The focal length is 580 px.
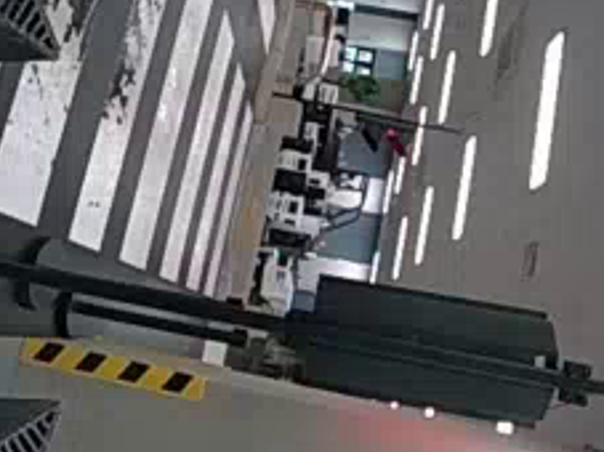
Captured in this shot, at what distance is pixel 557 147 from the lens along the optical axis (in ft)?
14.297

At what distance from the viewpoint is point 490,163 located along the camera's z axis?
610.1 cm

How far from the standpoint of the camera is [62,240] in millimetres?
2555

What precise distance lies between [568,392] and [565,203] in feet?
8.799

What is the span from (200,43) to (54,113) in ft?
6.880

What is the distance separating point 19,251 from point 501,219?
4311mm

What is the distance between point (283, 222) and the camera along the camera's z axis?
9.872m

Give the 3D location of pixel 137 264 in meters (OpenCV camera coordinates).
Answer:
(-1.076, 0.251, 3.707)

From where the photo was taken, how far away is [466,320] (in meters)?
1.723

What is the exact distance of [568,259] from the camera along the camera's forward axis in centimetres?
377.5

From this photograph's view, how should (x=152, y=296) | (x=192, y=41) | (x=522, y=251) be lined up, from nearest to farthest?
(x=152, y=296) < (x=192, y=41) < (x=522, y=251)

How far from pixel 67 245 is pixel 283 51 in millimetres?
5228

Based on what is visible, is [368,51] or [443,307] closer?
[443,307]

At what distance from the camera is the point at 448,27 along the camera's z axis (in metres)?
10.207

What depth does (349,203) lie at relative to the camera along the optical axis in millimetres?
10998

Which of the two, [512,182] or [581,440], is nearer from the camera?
[581,440]

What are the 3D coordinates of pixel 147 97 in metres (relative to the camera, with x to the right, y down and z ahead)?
(-0.897, -0.749, 3.303)

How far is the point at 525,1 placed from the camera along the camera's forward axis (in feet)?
19.659

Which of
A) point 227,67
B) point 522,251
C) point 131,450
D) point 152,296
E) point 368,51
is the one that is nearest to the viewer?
point 152,296

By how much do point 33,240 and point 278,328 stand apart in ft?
4.112

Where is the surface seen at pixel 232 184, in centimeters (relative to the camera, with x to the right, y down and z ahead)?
(-79.2, -46.8, 652.1)

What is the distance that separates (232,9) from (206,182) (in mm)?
1508

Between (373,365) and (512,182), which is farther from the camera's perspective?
(512,182)
